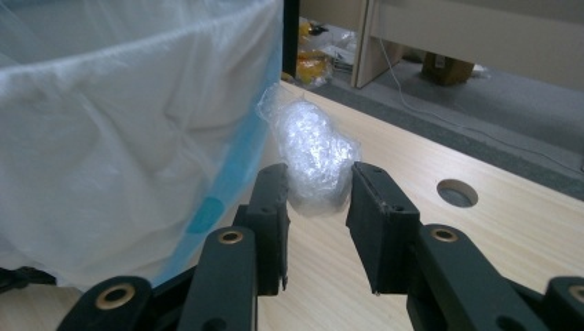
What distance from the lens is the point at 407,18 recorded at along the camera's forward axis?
1409 millimetres

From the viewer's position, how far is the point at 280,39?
19.0cm

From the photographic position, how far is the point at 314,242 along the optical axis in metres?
0.331

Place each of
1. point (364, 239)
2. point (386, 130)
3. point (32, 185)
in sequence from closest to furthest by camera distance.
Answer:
point (364, 239) → point (32, 185) → point (386, 130)

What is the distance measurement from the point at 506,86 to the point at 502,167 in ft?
2.595

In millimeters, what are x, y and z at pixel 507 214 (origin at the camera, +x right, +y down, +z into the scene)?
(259, 59, 356)

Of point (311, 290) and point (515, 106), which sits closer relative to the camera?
point (311, 290)

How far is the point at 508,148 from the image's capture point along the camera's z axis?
4.541 ft

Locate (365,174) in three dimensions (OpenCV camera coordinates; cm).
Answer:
(2.4, 0.3, 9.5)

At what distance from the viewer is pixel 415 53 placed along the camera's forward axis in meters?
1.986

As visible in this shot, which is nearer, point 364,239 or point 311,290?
point 364,239

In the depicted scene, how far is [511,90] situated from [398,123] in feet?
2.696

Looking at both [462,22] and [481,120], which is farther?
[481,120]

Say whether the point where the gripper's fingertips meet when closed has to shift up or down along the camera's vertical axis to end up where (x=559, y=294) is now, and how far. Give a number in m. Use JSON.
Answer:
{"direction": "down", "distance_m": 0.018}

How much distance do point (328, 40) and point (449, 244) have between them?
7.521 feet

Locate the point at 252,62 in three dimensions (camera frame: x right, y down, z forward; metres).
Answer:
(-0.022, -0.059, 0.174)

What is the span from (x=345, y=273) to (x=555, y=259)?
0.738 ft

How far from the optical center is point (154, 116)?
0.471 feet

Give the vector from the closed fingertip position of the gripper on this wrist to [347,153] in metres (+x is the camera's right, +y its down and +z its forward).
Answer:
(0.013, -0.011, 0.002)

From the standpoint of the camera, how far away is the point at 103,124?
13.1cm

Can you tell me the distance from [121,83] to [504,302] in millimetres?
144

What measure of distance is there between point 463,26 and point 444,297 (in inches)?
60.56

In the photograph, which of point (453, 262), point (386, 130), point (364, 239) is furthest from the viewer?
point (386, 130)

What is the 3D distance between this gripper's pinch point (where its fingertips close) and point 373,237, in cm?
3.7

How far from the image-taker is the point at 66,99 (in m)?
0.118

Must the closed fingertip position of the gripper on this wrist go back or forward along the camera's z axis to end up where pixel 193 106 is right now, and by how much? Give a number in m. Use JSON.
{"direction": "forward", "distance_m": 0.043}

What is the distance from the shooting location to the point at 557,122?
152.6cm
